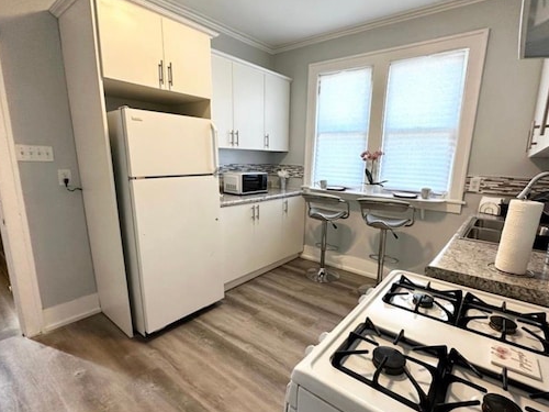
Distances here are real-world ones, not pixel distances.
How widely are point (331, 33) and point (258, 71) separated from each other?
0.94m

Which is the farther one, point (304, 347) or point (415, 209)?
point (415, 209)

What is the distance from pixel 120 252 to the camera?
1957 mm

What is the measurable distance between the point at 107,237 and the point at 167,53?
1414mm

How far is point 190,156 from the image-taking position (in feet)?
6.78

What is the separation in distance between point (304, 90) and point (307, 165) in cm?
94

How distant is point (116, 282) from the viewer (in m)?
2.07

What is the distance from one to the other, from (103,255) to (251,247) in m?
1.31

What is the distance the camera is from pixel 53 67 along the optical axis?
2.02m

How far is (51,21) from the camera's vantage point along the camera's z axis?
1993 mm

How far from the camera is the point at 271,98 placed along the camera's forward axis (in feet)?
10.9

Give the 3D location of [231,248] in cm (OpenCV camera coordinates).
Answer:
(-42, 42, 268)

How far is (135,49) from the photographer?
182cm

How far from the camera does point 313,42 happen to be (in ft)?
10.7

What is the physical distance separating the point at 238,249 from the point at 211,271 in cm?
45

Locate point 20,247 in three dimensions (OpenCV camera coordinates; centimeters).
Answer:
(-180, 30, 200)

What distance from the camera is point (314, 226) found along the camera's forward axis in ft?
11.6

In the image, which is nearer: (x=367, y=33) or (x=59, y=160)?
(x=59, y=160)

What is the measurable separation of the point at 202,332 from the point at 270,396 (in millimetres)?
785

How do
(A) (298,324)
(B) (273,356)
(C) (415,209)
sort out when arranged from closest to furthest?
(B) (273,356), (A) (298,324), (C) (415,209)

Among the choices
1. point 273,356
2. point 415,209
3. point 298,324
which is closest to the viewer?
point 273,356

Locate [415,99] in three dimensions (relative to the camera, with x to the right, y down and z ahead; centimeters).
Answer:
(144, -108, 269)

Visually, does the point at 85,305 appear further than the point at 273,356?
Yes
